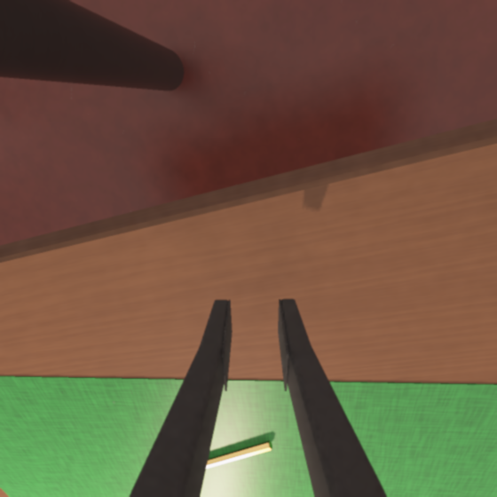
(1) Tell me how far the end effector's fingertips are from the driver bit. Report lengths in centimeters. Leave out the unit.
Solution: 13.4
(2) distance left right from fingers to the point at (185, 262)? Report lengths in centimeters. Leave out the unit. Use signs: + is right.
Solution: -3.1
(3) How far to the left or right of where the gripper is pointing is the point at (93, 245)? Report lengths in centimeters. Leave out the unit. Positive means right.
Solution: -7.3
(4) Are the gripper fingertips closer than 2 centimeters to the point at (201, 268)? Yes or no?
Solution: no
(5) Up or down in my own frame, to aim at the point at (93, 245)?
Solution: up
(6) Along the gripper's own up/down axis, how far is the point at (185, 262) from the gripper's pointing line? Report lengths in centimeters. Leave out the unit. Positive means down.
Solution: -1.5
